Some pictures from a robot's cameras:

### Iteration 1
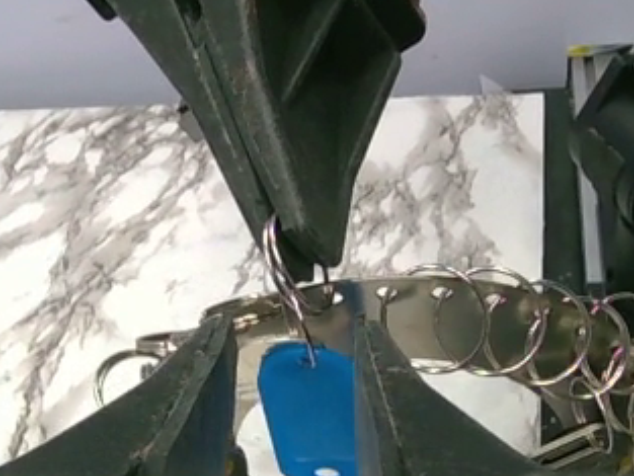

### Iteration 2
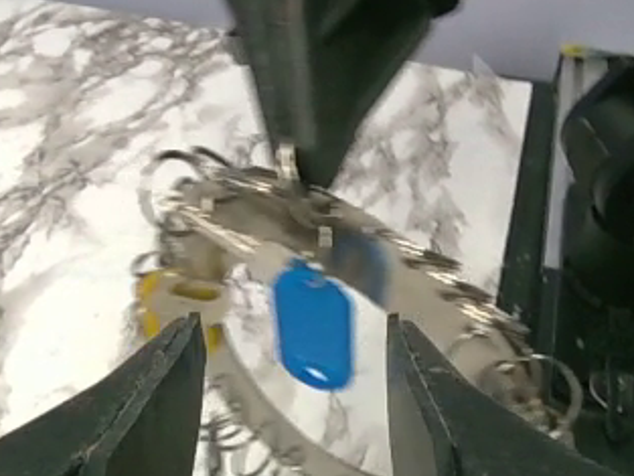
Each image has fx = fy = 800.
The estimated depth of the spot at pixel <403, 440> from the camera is 11.1 centimetres.
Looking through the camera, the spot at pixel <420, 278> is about 18.5 centimetres away.
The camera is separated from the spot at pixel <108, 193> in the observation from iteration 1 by 67.3 centimetres.
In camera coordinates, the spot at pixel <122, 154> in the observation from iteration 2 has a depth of 61.1 centimetres.
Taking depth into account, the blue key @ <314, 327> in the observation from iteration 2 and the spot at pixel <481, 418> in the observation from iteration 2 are 10.3 centimetres apart.
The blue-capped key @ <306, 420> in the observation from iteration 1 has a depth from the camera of 16.5 centimetres.
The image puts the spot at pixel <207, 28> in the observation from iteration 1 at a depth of 16.8 centimetres.
